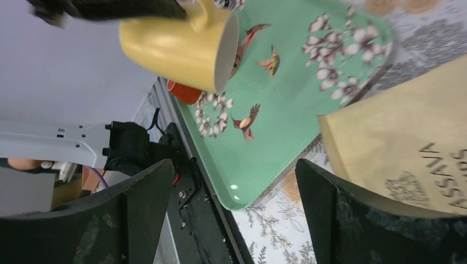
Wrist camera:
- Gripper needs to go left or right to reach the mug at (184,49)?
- left
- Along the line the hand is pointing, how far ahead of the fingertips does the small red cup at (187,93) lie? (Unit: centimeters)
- about 29.5cm
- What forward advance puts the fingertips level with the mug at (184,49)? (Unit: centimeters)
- about 10.7cm
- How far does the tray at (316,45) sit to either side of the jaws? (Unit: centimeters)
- right: 10.9cm
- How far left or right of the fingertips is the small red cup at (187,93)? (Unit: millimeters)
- left: 98mm
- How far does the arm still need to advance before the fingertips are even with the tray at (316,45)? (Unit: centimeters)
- about 21.4cm
